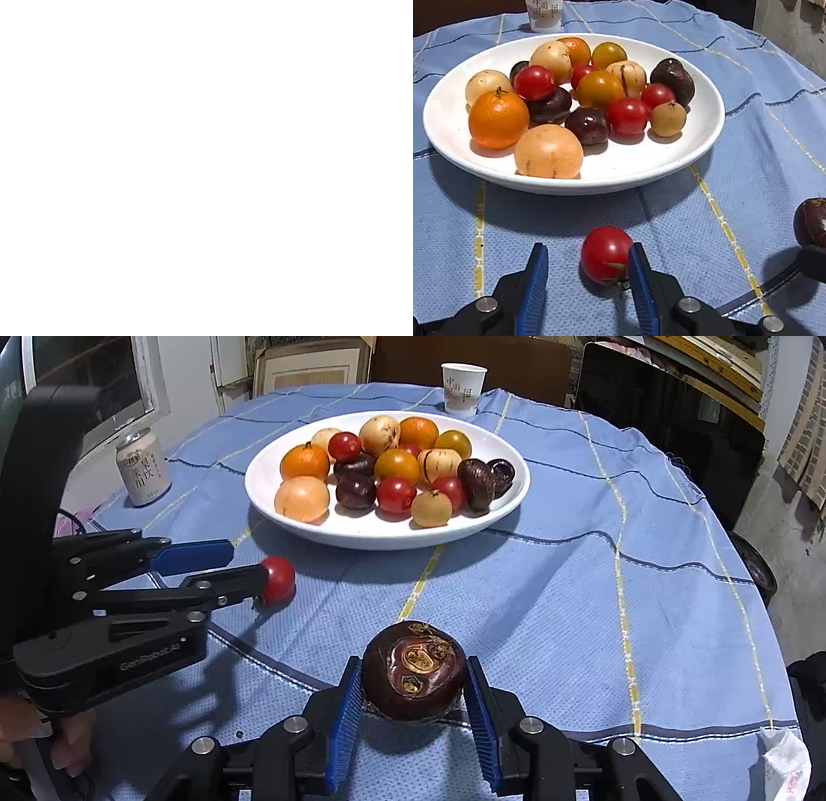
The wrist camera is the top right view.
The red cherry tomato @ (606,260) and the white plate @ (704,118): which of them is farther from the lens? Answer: The white plate.
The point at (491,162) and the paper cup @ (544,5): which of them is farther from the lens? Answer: The paper cup @ (544,5).
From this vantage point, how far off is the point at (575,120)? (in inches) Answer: Around 7.6 inches.
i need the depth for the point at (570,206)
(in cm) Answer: Around 17.9 centimetres.
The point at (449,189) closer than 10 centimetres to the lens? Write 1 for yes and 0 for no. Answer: 0
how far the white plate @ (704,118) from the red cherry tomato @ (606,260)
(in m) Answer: Around 0.149 metres.
